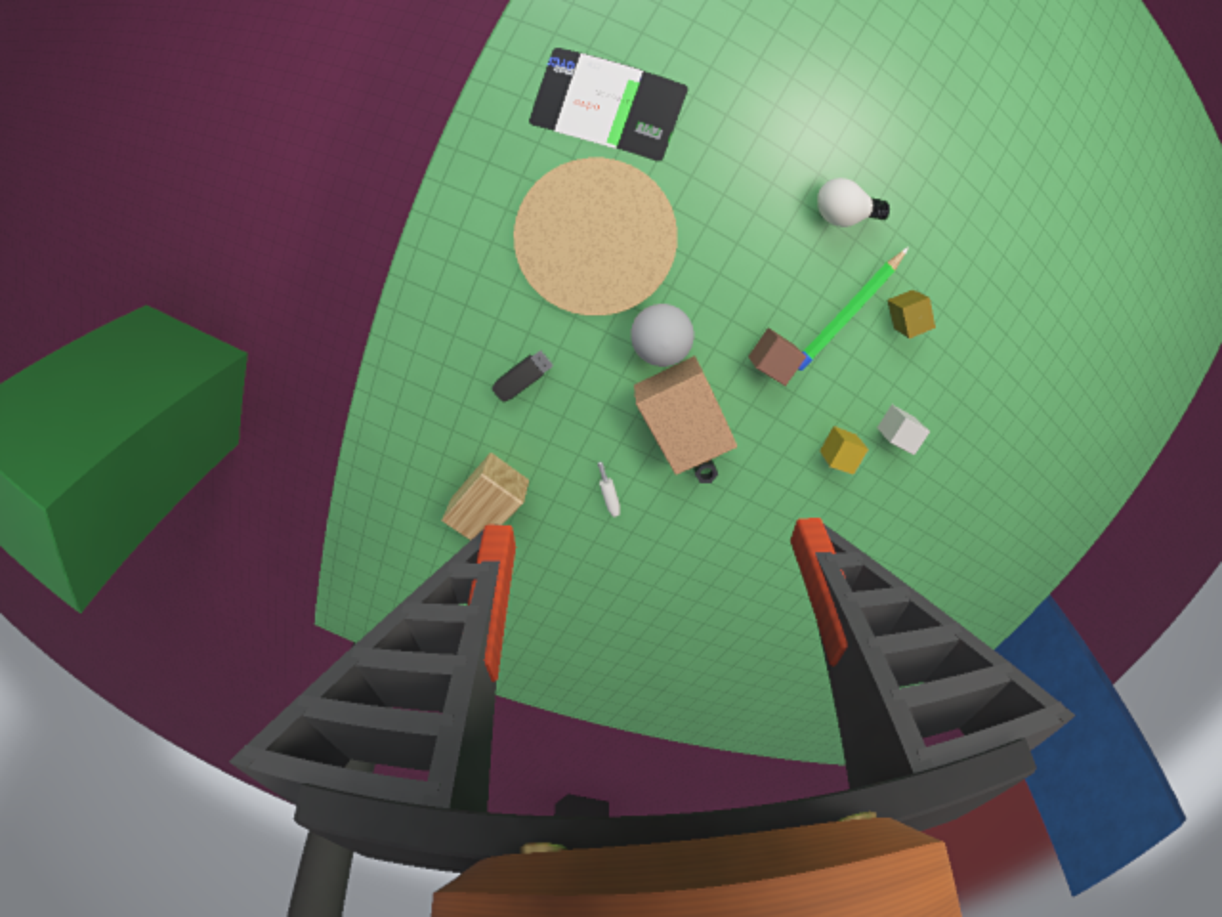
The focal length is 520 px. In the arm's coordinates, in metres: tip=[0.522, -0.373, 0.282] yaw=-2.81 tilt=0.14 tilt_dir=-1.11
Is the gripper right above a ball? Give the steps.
Ball: pixel (661, 335)
Spot straight below the gripper: (625, 282)
Gap right in the image ≈ 0.021 m
Gap up in the image ≈ -0.025 m
Image right, in the arm's axes = (cos(yaw), sin(yaw)) = (cos(-2.81), sin(-2.81)) = (-0.946, -0.326)
Image up, in the arm's axes = (-sin(yaw), cos(yaw)) = (0.326, -0.946)
Move = gap right · image right + gap up · image up = 0.021 · (-0.946, -0.326) + (-0.025) · (0.326, -0.946) = (-0.028, 0.017) m
New position = tip + move = (0.522, -0.373) + (-0.028, 0.017) = (0.494, -0.356) m
Distance to move = √((-0.028)² + 0.017²) = 0.033 m
Lined up (within 0.02 m)? 0.033 ≥ 0.02, so no
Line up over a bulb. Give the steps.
Bulb: pixel (848, 203)
Spot straight below the gripper: (625, 282)
Gap right in the image ≈ 0.133 m
Gap up in the image ≈ 0.063 m
Image right, in the arm's axes = (cos(yaw), sin(yaw)) = (cos(-2.81), sin(-2.81)) = (-0.946, -0.326)
Image up, in the arm's axes = (-sin(yaw), cos(yaw)) = (0.326, -0.946)
Move = gap right · image right + gap up · image up = 0.133 · (-0.946, -0.326) + 0.063 · (0.326, -0.946) = (-0.105, -0.103) m
New position = tip + move = (0.522, -0.373) + (-0.105, -0.103) = (0.417, -0.476) m
Distance to move = √((-0.105)² + (-0.103)²) = 0.147 m
Lined up already (within 0.02 m)? 0.147 ≥ 0.02, so no
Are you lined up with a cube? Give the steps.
Cube: pixel (776, 356)
Spot straight below the gripper: (625, 282)
Gap right in the image ≈ 0.098 m
Gap up in the image ≈ -0.041 m
Image right, in the arm's axes = (cos(yaw), sin(yaw)) = (cos(-2.81), sin(-2.81)) = (-0.946, -0.326)
Image up, in the arm's axes = (-sin(yaw), cos(yaw)) = (0.326, -0.946)
Move = gap right · image right + gap up · image up = 0.098 · (-0.946, -0.326) + (-0.041) · (0.326, -0.946) = (-0.106, 0.007) m
New position = tip + move = (0.522, -0.373) + (-0.106, 0.007) = (0.416, -0.366) m
Distance to move = √((-0.106)² + 0.007²) = 0.106 m
Lined up (within 0.02 m)? 0.106 ≥ 0.02, so no
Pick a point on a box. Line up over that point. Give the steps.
Box: pixel (684, 415)
Spot straight below the gripper: (625, 282)
Gap right in the image ≈ 0.038 m
Gap up in the image ≈ -0.080 m
Image right, in the arm's axes = (cos(yaw), sin(yaw)) = (cos(-2.81), sin(-2.81)) = (-0.946, -0.326)
Image up, in the arm's axes = (-sin(yaw), cos(yaw)) = (0.326, -0.946)
Move = gap right · image right + gap up · image up = 0.038 · (-0.946, -0.326) + (-0.080) · (0.326, -0.946) = (-0.062, 0.063) m
New position = tip + move = (0.522, -0.373) + (-0.062, 0.063) = (0.460, -0.310) m
Distance to move = √((-0.062)² + 0.063²) = 0.088 m
Lined up already (within 0.02 m)? 0.088 ≥ 0.02, so no
